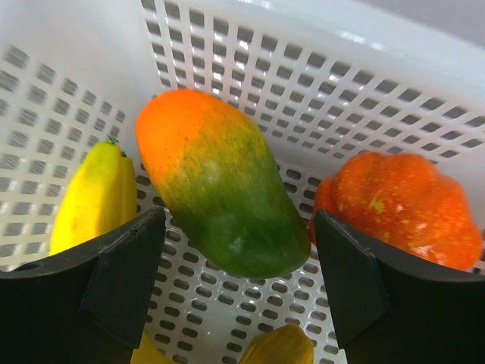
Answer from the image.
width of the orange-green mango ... 61 millimetres
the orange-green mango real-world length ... 110 millimetres
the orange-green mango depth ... 140 millimetres
